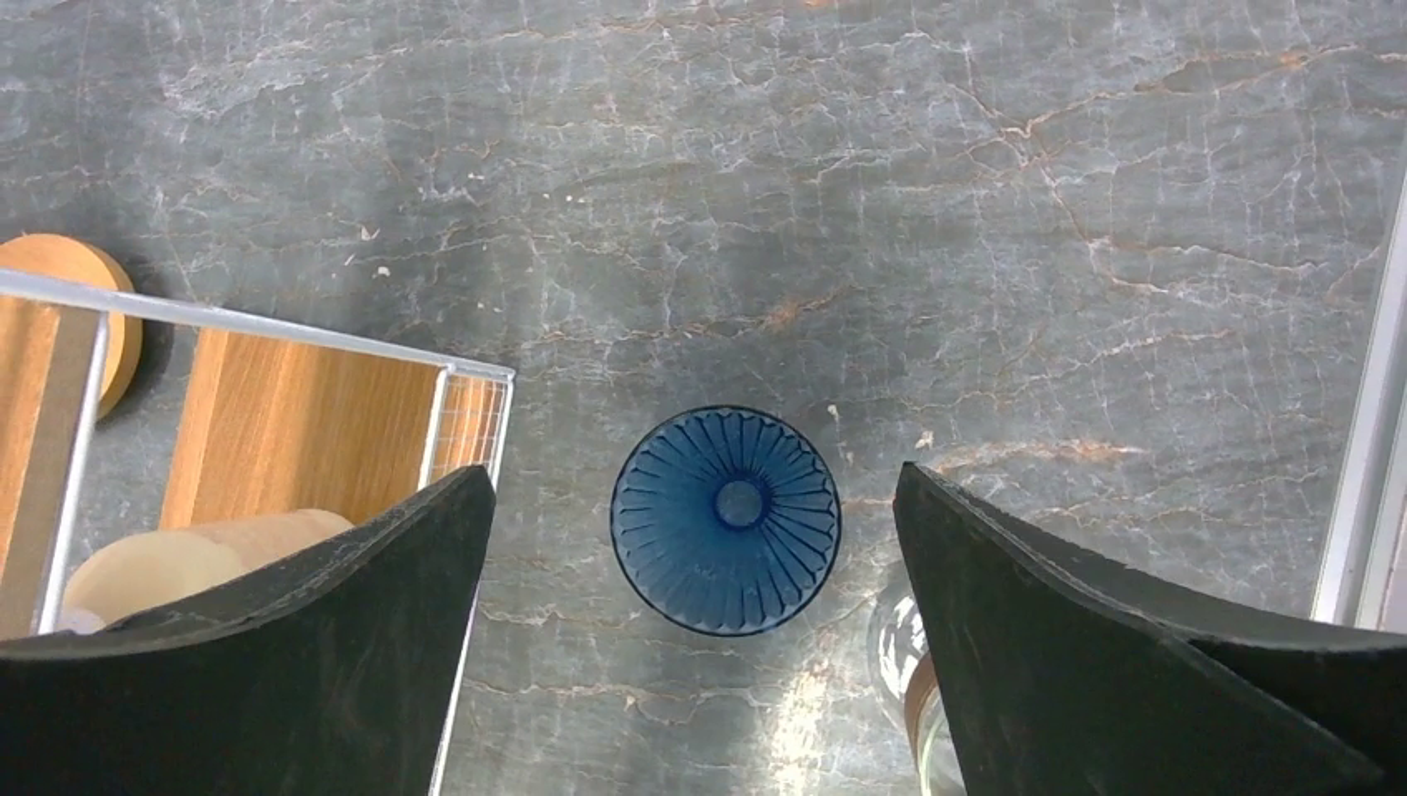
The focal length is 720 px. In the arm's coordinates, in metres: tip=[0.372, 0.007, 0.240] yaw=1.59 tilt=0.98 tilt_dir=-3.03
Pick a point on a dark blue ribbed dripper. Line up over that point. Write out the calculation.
Dark blue ribbed dripper: at (725, 501)
Going straight down, the gripper lands at: (755, 473)
Gap right in the picture ≈ -0.016 m
Gap up in the picture ≈ -0.014 m
Picture right, in the arm's axes = (cos(yaw), sin(yaw)) = (cos(1.59), sin(1.59)) = (-0.019, 1.000)
Picture up, in the arm's axes = (-sin(yaw), cos(yaw)) = (-1.000, -0.019)
Move = gap right · picture right + gap up · picture up = -0.016 · (-0.019, 1.000) + (-0.014) · (-1.000, -0.019) = (0.014, -0.016) m
Target = tip + move = (0.372, 0.007) + (0.014, -0.016) = (0.386, -0.009) m
Distance to move = √(0.014² + (-0.016)²) = 0.021 m
Lined up before moving (within 0.02 m)? 0.021 ≥ 0.02, so no
